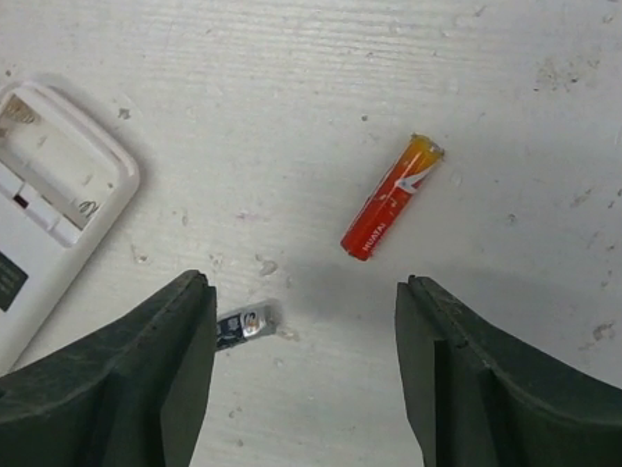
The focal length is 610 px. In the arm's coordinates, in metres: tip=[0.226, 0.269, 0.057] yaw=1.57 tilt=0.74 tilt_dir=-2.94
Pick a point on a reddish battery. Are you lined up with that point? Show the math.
Reddish battery: at (421, 156)
Going straight down, the gripper lands at: (334, 242)
Offset right in the image ≈ 0.028 m
Offset up in the image ≈ 0.029 m
Image right, in the arm's axes = (cos(yaw), sin(yaw)) = (cos(1.57), sin(1.57)) = (0.001, 1.000)
Image up, in the arm's axes = (-sin(yaw), cos(yaw)) = (-1.000, 0.001)
Move = offset right · image right + offset up · image up = 0.028 · (0.001, 1.000) + 0.029 · (-1.000, 0.001) = (-0.029, 0.028) m
Goal = tip + move = (0.226, 0.269) + (-0.029, 0.028) = (0.197, 0.297) m
Distance to move = √((-0.029)² + 0.028²) = 0.040 m
Lined up (within 0.02 m)? 0.040 ≥ 0.02, so no
